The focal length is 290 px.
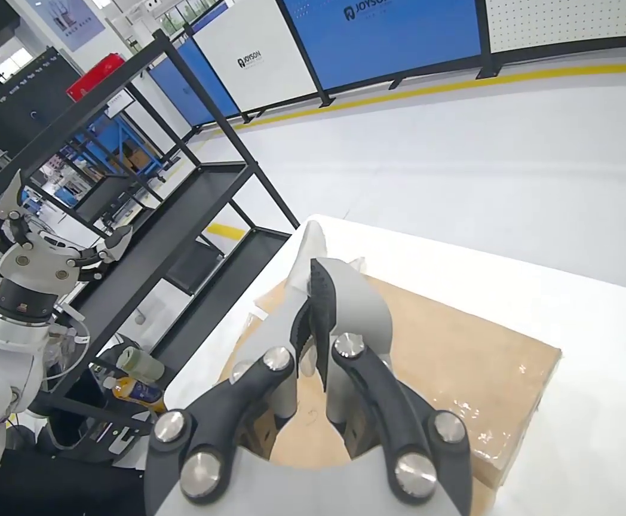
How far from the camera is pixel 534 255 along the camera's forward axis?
1012 mm

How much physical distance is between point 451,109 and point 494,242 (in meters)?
1.107

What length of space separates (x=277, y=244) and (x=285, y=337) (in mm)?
1060

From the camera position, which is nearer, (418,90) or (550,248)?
(550,248)

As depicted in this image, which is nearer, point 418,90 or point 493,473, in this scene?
point 493,473

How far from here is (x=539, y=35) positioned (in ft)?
5.066

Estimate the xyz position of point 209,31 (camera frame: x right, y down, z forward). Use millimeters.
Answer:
(-957, -2082, 2611)

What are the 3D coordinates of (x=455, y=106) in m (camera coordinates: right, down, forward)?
(0.907, -0.965, 1.776)

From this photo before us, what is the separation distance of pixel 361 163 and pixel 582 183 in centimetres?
113.4

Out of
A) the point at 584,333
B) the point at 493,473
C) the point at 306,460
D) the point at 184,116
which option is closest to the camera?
the point at 493,473

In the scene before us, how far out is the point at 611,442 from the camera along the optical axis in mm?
268

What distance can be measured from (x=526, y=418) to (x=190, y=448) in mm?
234

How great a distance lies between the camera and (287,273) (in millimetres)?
695

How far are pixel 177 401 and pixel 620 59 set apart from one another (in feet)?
8.161

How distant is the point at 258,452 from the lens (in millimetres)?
77

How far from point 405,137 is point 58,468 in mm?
2082

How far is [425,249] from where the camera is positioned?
0.538 m

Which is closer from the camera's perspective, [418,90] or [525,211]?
[525,211]

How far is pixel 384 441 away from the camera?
0.206 ft

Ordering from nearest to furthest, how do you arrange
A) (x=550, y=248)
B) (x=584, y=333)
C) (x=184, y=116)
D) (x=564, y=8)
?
(x=584, y=333), (x=550, y=248), (x=564, y=8), (x=184, y=116)

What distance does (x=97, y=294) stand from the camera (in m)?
0.806

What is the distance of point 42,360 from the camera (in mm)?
342

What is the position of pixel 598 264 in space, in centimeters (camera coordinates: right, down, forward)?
(95.9, 2.5, 88.5)
